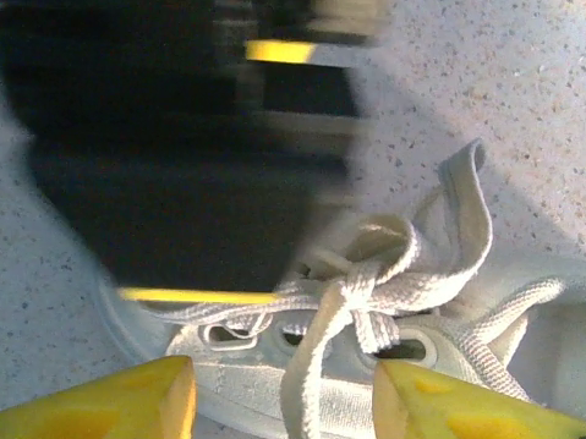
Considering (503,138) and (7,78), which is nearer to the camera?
(7,78)

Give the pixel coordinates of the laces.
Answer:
(460, 195)

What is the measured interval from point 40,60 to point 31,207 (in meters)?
0.222

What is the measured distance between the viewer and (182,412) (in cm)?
8.6

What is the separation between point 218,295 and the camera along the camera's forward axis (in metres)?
0.105

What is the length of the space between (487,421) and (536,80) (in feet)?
0.734

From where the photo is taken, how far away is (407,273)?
0.435ft

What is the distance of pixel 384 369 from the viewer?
0.282 ft

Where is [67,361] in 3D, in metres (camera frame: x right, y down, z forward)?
(-0.110, 0.069, 0.228)

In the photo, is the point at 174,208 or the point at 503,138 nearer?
the point at 174,208

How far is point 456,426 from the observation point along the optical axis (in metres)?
0.072

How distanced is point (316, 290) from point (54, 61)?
100 millimetres

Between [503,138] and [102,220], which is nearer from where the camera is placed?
[102,220]

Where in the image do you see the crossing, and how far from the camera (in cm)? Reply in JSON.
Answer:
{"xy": [356, 287], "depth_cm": 12.9}

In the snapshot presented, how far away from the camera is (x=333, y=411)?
15.6 centimetres

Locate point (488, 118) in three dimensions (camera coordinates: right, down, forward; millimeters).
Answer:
(99, -51, 243)

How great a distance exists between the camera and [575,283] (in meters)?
0.141

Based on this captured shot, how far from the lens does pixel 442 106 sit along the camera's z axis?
24.8 centimetres

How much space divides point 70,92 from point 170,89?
0.015m
